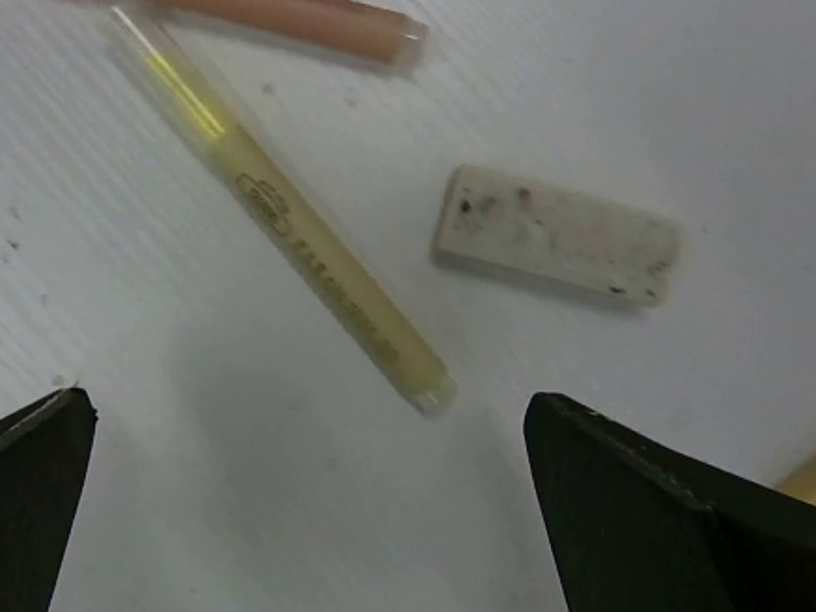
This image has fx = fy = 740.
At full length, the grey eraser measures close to 54 mm.
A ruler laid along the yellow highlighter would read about 124 mm.
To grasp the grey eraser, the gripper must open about 20 mm.
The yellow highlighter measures 11 mm across.
